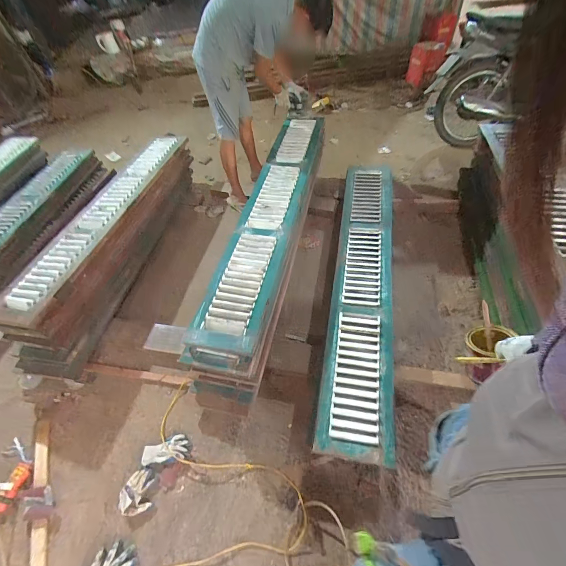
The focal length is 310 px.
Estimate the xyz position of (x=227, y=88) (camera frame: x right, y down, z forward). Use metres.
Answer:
(-0.328, -1.159, 1.844)

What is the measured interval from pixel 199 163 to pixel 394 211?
1.563 metres

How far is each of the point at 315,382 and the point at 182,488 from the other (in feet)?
2.144

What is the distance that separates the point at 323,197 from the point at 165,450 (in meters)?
1.638

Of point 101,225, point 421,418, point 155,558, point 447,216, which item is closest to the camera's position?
point 155,558

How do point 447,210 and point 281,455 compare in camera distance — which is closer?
point 281,455

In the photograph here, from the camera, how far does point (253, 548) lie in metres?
1.039

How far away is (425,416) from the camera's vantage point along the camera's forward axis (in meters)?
1.261

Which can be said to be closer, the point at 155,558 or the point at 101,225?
the point at 155,558

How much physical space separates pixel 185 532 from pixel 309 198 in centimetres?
165.5

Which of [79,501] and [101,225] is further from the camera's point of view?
[101,225]

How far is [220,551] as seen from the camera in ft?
3.404

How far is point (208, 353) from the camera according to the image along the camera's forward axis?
1.153m

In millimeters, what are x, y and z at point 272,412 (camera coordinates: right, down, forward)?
(-46, 549, 1304)

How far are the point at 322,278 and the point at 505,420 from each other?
144.7 centimetres

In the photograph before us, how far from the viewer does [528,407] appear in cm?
22.4

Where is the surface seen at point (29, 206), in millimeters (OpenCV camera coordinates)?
(-1603, -482, 1957)

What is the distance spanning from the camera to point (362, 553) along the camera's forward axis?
0.642 meters

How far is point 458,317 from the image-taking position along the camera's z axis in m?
1.549

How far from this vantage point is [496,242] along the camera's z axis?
168.2cm

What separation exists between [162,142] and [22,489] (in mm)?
1930

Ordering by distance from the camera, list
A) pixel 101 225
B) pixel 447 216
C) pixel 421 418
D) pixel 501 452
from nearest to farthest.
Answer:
1. pixel 501 452
2. pixel 421 418
3. pixel 101 225
4. pixel 447 216

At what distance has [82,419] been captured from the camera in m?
1.345
